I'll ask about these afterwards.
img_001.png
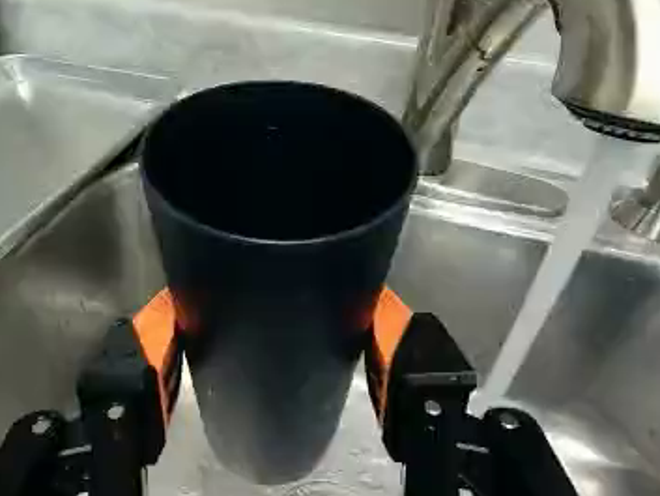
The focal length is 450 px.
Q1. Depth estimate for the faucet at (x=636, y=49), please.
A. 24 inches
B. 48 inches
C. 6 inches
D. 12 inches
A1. C.

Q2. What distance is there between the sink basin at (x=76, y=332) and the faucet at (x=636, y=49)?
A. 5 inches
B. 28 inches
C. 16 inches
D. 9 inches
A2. C.

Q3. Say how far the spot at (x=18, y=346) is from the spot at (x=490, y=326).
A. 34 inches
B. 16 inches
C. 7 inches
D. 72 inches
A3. B.

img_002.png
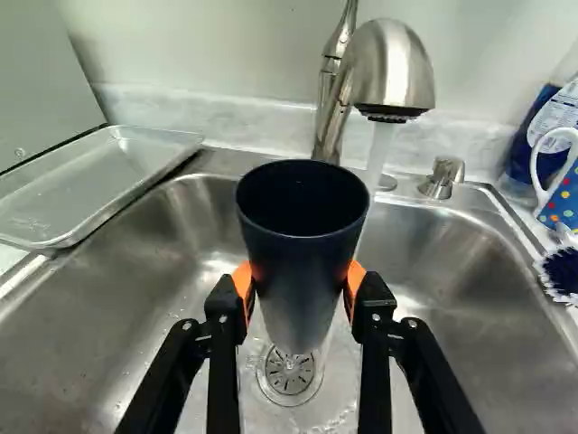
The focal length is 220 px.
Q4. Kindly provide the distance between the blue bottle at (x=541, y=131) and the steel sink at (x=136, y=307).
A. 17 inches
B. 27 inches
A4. B.

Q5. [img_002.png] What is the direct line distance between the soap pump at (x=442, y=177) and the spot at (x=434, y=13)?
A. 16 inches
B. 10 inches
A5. B.

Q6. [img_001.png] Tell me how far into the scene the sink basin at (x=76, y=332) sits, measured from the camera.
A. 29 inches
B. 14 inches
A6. B.

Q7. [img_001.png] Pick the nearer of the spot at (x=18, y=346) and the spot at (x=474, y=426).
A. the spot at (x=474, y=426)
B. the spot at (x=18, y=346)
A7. A.

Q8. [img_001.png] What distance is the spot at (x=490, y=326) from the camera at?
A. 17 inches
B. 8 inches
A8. A.

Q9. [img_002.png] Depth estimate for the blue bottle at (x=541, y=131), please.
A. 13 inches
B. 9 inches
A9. A.

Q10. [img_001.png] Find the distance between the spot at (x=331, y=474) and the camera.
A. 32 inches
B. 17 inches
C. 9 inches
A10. B.

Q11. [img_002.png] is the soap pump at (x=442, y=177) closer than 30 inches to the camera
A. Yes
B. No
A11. A.

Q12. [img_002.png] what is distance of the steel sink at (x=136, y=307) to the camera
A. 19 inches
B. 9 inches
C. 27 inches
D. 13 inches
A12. D.

